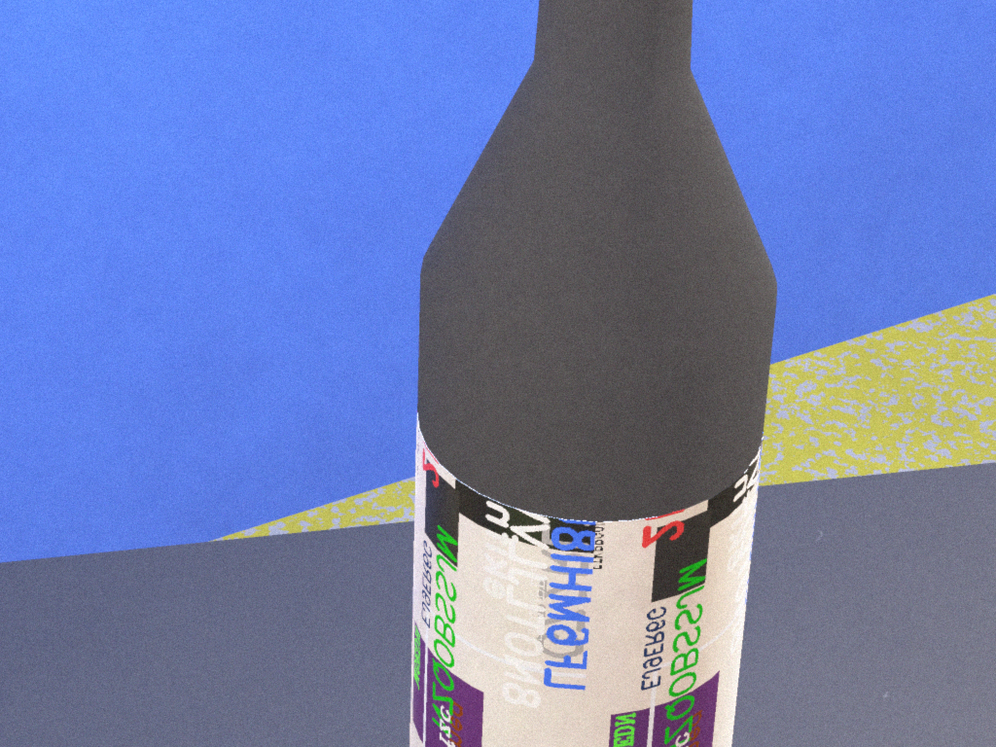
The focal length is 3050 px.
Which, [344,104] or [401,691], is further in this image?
[344,104]

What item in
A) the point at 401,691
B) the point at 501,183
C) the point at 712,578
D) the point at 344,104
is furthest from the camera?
the point at 344,104

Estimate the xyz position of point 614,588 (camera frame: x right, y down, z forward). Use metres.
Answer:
(0.025, 0.046, 0.649)

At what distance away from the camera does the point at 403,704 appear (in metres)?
0.814

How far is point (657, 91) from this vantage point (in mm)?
606

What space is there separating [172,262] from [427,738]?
498 mm

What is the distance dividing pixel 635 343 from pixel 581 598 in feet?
0.212

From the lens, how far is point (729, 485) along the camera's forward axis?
2.130ft

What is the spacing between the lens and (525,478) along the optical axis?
0.635 m

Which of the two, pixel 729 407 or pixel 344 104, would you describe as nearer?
pixel 729 407

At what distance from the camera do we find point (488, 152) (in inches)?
24.75

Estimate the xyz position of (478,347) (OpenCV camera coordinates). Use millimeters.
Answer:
(-4, -5, 625)

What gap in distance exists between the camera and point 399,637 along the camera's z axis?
837 millimetres

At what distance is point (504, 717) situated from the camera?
2.213 ft

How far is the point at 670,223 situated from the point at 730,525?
79 millimetres

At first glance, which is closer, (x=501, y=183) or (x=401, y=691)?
(x=501, y=183)

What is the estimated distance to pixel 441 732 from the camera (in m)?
0.693

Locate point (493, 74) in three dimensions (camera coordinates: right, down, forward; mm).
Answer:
(-2, -118, 1202)

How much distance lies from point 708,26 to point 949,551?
420 millimetres

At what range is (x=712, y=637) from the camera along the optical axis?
2.207ft

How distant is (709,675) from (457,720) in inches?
2.26

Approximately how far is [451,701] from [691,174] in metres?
0.142

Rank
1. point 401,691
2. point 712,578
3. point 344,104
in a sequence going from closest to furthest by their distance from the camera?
point 712,578
point 401,691
point 344,104
